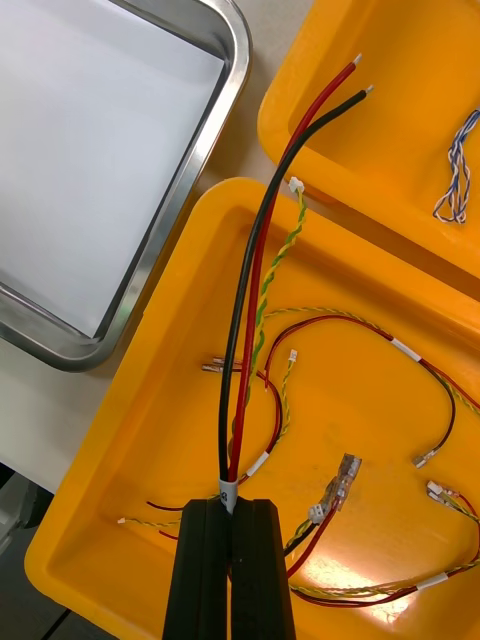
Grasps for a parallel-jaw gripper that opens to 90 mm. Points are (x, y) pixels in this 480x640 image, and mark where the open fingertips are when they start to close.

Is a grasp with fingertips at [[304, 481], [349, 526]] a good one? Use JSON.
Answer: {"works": true}

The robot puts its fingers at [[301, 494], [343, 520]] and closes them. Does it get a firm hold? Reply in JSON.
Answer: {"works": true}

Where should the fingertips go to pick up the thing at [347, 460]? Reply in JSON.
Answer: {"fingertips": [[303, 488], [346, 517]]}

